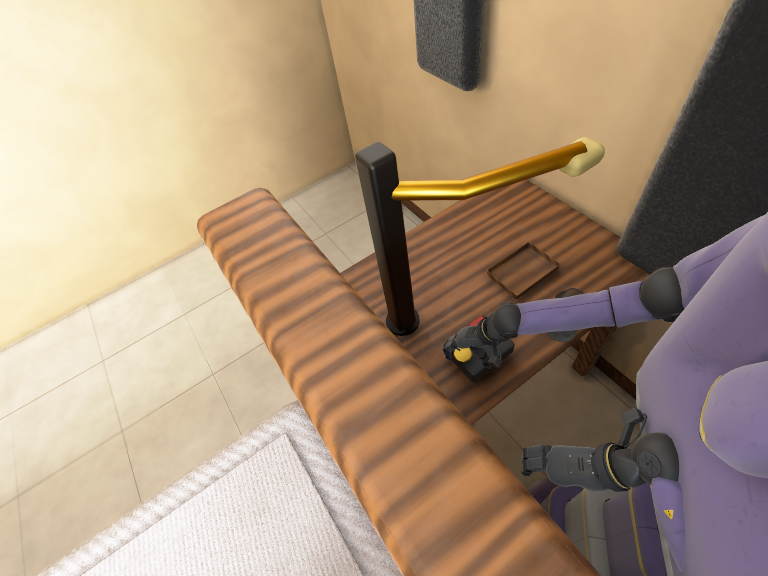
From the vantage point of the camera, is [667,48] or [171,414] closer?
[667,48]

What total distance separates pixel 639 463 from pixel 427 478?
0.935ft

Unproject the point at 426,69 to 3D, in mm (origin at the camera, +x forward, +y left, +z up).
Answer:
(1701, -175, 902)

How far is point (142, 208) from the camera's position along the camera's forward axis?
97.25 inches

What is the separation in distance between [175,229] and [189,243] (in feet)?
0.485

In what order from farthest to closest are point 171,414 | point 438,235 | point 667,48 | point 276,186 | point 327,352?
point 276,186
point 171,414
point 438,235
point 667,48
point 327,352

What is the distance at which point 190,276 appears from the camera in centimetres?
266.9

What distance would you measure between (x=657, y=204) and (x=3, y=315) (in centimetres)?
325.0

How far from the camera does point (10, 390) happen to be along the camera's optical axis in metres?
2.313

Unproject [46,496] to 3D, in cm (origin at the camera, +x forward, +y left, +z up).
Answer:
(192.9, 158.0, -97.6)

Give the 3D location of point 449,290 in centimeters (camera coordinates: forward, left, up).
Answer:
(138.7, -22.0, -0.8)

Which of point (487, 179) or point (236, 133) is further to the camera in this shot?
point (236, 133)

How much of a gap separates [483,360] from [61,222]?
8.004 feet

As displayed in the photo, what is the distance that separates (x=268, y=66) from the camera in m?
2.383

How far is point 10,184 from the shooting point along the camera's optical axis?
2.029 metres

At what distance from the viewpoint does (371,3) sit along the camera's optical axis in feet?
6.292

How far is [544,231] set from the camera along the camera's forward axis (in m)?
1.490

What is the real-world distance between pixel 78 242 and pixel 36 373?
78.6 centimetres

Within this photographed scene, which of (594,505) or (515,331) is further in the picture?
(594,505)

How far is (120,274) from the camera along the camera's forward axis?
2648 mm

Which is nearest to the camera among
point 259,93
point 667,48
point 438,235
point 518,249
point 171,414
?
point 667,48

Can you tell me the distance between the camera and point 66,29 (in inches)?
71.02

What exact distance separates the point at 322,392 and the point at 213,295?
217.8 centimetres
